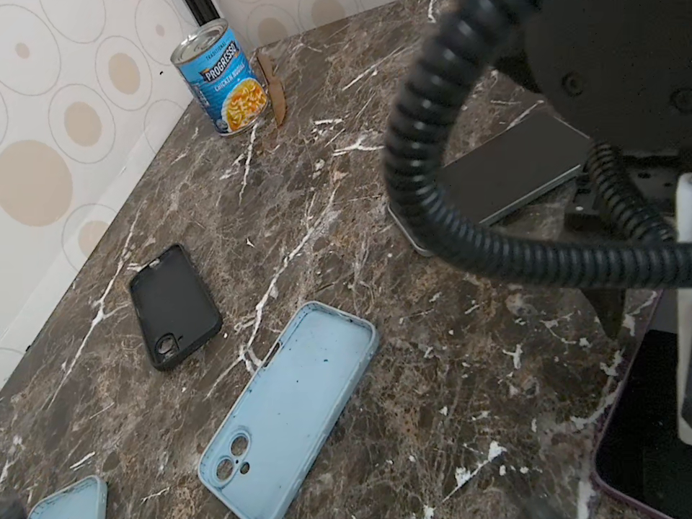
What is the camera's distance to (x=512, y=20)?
0.07 m

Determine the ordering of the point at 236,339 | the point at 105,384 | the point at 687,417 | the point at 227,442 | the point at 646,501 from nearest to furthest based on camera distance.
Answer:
1. the point at 687,417
2. the point at 646,501
3. the point at 227,442
4. the point at 236,339
5. the point at 105,384

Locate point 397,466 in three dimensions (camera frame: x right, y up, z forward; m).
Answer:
(0.028, -0.114, 0.298)

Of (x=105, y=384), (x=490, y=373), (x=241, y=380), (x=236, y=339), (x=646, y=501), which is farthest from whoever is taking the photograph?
(x=105, y=384)

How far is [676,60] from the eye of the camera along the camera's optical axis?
123mm

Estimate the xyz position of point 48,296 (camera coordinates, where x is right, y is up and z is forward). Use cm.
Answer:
(-38.9, -4.6, 58.1)

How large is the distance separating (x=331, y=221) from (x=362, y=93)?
0.19 meters

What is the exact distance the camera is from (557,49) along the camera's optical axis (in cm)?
14.1

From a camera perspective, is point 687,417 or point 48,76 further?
point 48,76

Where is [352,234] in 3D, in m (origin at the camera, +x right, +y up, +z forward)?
(0.002, 0.021, 0.429)

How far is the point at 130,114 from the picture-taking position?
2.296 ft

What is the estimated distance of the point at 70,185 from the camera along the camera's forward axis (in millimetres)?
613

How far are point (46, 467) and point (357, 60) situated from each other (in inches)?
21.12

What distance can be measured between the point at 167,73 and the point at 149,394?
0.55 meters

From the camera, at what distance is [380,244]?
1.348 ft

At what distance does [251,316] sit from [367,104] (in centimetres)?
26.5

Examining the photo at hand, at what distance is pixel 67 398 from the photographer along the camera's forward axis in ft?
1.45

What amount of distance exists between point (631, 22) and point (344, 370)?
265 mm

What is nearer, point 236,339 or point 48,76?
point 236,339

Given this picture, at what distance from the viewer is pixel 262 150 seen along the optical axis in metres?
0.57

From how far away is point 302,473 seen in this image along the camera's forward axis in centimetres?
30.9

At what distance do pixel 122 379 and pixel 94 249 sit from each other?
239mm

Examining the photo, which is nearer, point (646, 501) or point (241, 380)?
point (646, 501)
